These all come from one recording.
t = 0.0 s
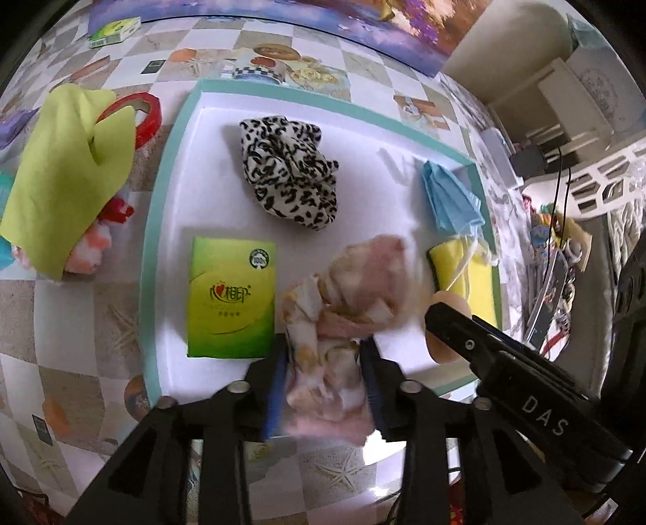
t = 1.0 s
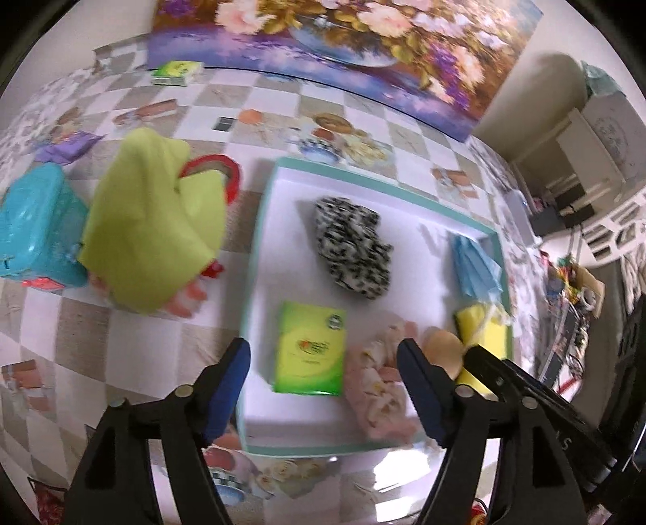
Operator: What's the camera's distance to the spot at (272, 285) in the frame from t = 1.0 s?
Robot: 193mm
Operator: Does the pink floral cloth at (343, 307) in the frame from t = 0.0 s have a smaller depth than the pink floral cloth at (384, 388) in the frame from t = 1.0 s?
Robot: yes
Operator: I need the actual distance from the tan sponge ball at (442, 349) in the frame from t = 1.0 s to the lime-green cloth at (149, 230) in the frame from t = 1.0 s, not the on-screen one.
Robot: 260mm
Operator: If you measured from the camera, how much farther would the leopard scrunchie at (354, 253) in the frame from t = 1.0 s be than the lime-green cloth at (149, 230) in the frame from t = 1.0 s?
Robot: 53mm
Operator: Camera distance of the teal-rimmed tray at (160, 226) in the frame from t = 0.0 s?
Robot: 116mm
